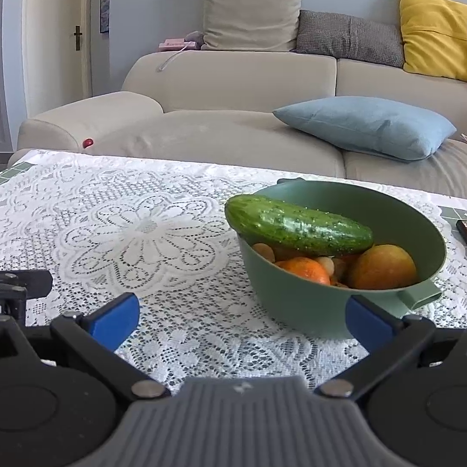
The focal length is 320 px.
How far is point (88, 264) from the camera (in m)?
0.345
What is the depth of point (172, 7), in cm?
136.8
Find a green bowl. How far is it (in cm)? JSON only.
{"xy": [313, 309], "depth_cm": 21.9}
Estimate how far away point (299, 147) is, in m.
0.783
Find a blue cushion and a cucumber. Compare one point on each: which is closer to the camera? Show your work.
Blue cushion: pixel (358, 124), depth ~ 74.2 cm
Cucumber: pixel (273, 222), depth ~ 24.7 cm
Compare the depths: 24.7 < 74.2
Closer: cucumber
